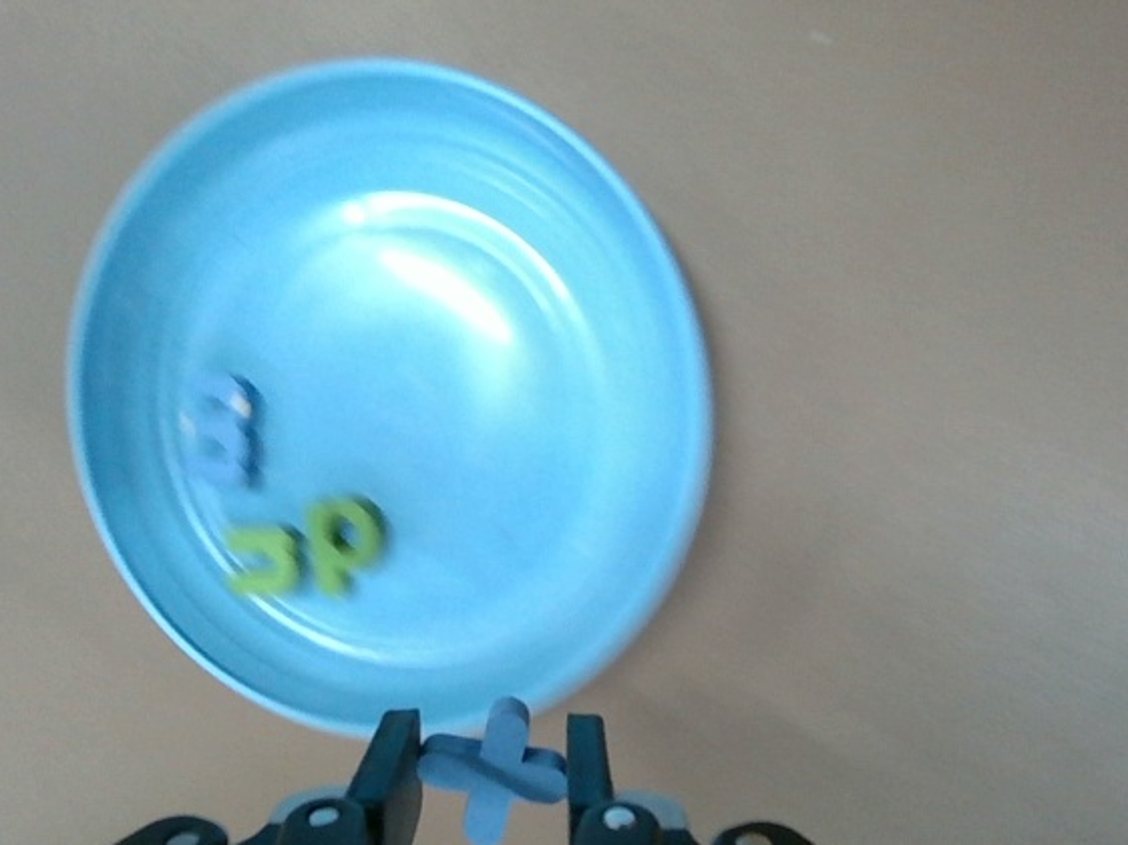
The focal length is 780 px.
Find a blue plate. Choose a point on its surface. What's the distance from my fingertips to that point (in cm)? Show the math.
Where the fingertips would meet: at (490, 786), depth: about 16.4 cm
Blue plate: at (379, 292), depth: about 24.8 cm
Ahead = object depth - fingertip depth = 24.8 - 16.4 = 8.4 cm
Right of the fingertips: about -4.1 cm
Down from the fingertips: about -12.5 cm
Straight-line distance = sqrt(ahead^2 + right^2 + down^2) = sqrt(8.4^2 + (-4.1)^2 + (-12.5)^2) = 15.6 cm
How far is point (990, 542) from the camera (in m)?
0.228
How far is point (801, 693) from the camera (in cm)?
24.4
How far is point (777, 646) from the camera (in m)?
0.244
